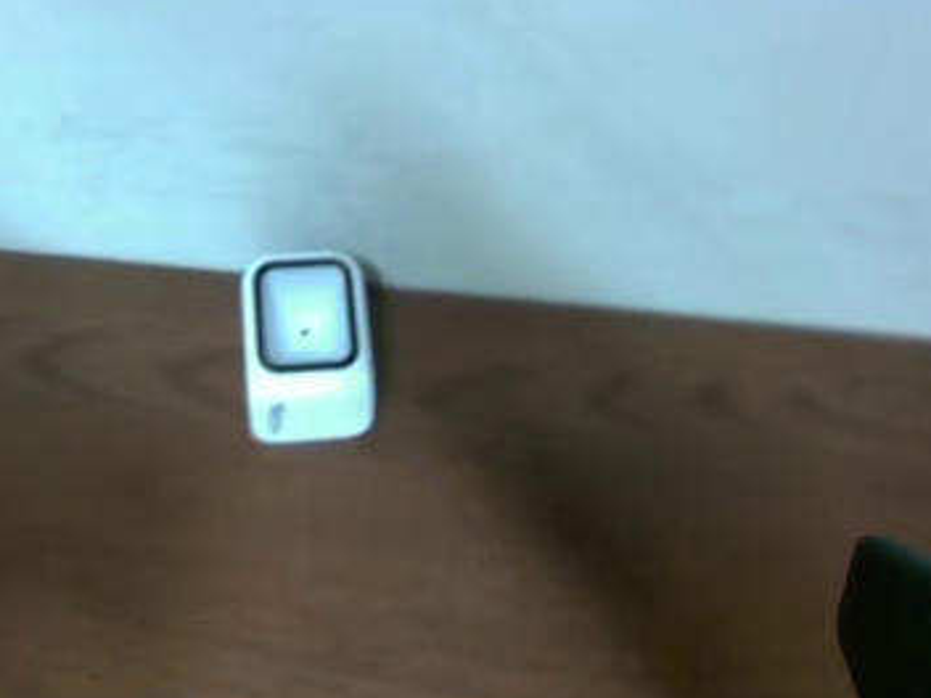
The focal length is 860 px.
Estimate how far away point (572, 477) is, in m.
0.645
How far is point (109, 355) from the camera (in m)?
0.684
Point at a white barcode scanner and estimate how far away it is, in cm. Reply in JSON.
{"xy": [302, 289], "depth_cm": 63.0}
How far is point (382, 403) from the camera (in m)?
0.672
